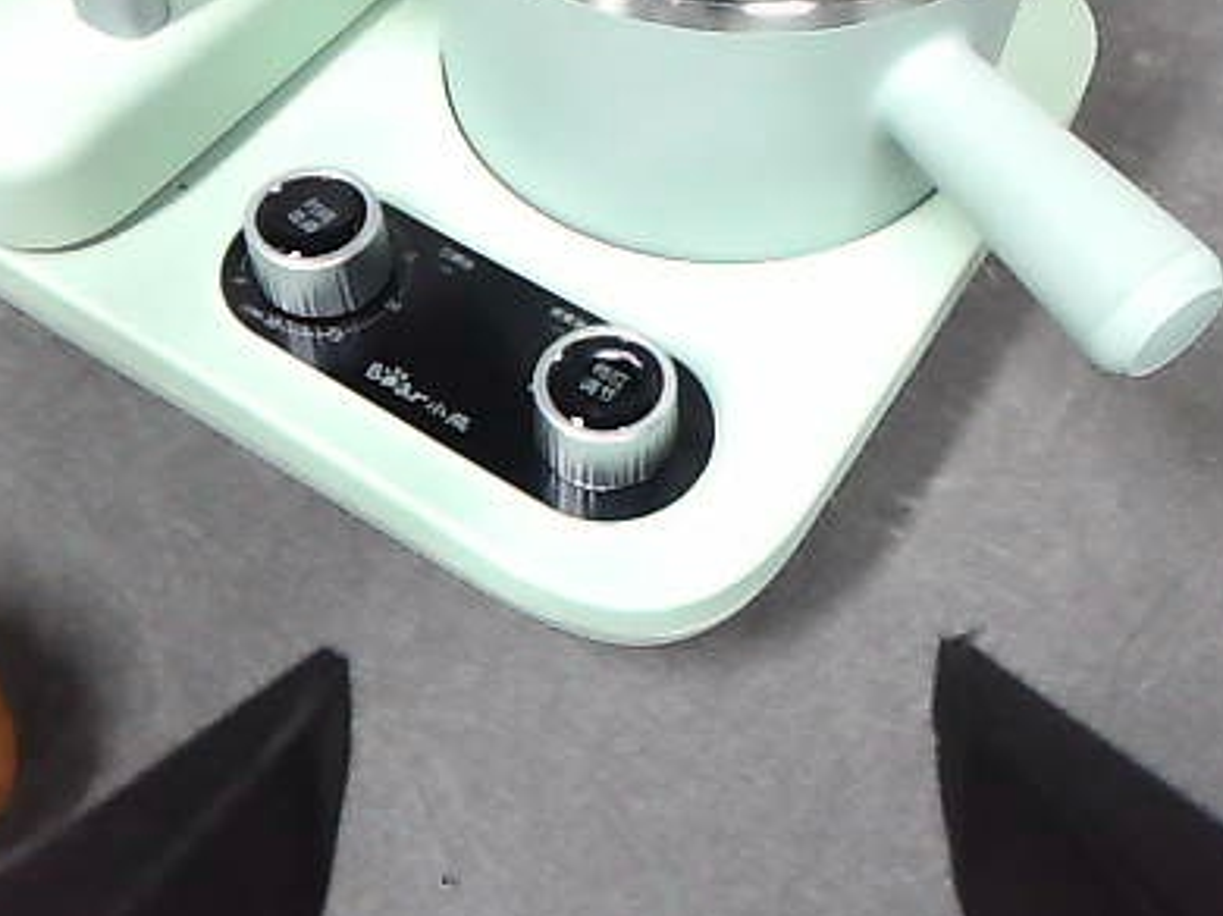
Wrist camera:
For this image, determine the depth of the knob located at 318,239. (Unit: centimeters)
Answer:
33.8 cm
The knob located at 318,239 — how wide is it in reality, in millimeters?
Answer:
32 mm
